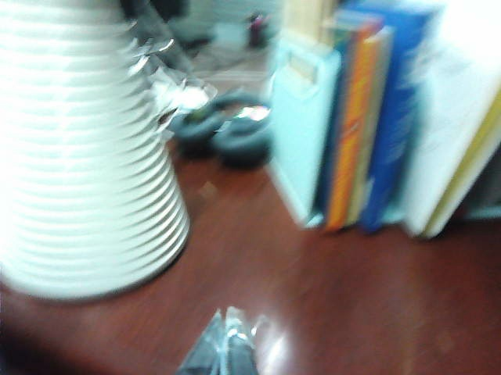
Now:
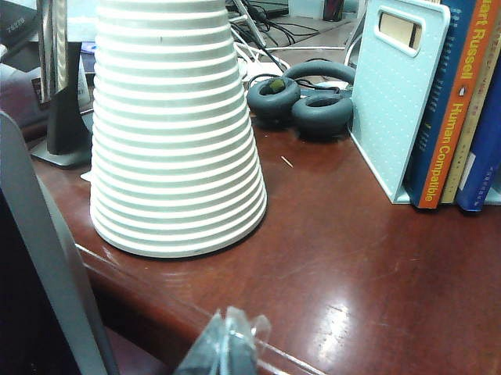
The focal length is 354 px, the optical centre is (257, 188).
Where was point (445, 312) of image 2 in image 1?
[351, 325]
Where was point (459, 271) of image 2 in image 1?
[363, 285]
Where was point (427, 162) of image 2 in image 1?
[332, 188]
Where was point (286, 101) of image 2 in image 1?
[206, 132]
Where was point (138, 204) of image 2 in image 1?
[46, 244]
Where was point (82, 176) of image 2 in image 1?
out of view
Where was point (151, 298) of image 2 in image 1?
[63, 344]
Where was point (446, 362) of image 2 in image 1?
[353, 372]
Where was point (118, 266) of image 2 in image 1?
[25, 313]
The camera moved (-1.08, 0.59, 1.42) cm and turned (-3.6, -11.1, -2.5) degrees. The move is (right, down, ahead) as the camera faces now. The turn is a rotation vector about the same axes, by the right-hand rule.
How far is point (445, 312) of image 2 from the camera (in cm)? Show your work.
Match in image 1: (351, 325)
Lens distortion: small
With the camera's turn undone = (351, 325) rotated by (3.6, 11.1, 2.5) degrees = (420, 314)
Disparity in x = 420 - 445 = -25 px
Pixels from centre = 420 - 257 = 163 px
Depth = (focal length * move right - pixels from centre * move ahead) / disparity = (354 * (-1.08) - 163 * 1.42) / (-25) = (-382.32 - 231.46) / (-25) = -613.78 / (-25) = 24.6 cm
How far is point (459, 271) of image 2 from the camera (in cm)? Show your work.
Match in image 1: (363, 285)
Lens distortion: small
With the camera's turn undone = (363, 285) rotated by (3.6, 11.1, 2.5) degrees = (437, 275)
Disparity in x = 437 - 459 = -22 px
Pixels from centre = 437 - 257 = 180 px
Depth = (focal length * move right - pixels from centre * move ahead) / disparity = (354 * (-1.08) - 180 * 1.42) / (-22) = (-382.32 - 255.6) / (-22) = -637.92 / (-22) = 29.0 cm
